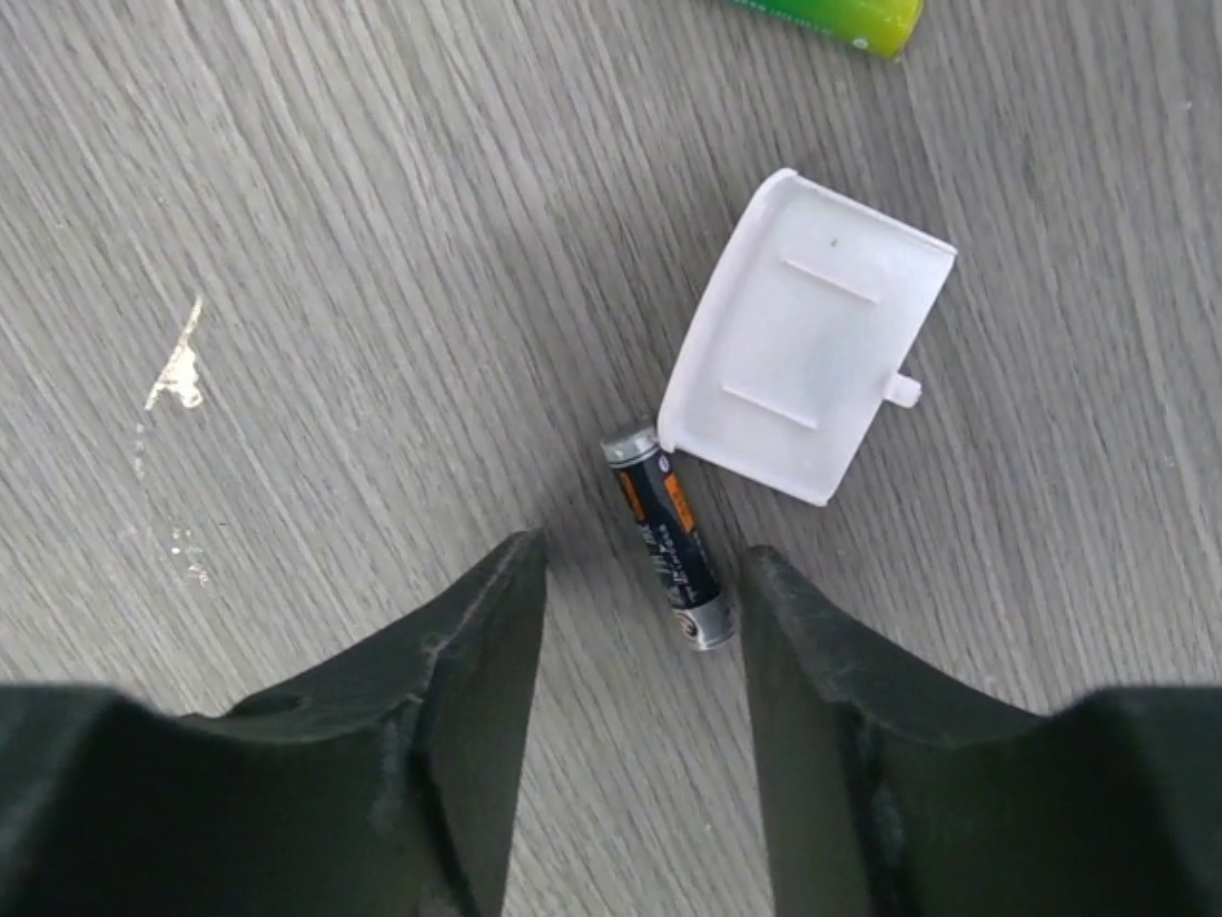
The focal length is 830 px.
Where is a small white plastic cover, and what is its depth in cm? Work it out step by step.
Position in the image: (827, 276)
Edge pixels: (756, 480), (867, 209)
Apparent span = sqrt((867 - 756)**2 + (480 - 209)**2) = 293 px
Physical span ~ 4.9 cm
Depth = focal length * physical span / apparent span = 830 * 4.9 / 293 = 13.9 cm
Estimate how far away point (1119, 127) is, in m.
0.129
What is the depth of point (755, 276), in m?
0.136
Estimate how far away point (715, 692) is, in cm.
16.2
